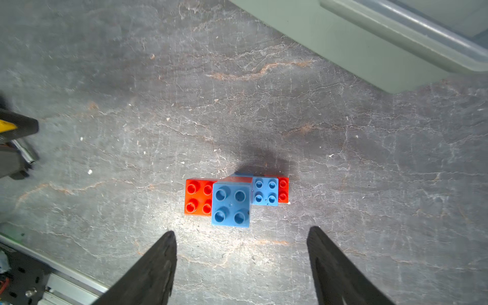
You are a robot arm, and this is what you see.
gripper lateral delta to the blue brick at [231, 196] (m) ... 0.008 to the left
the blue brick at [231, 196] depth from viewpoint (m) ... 0.142
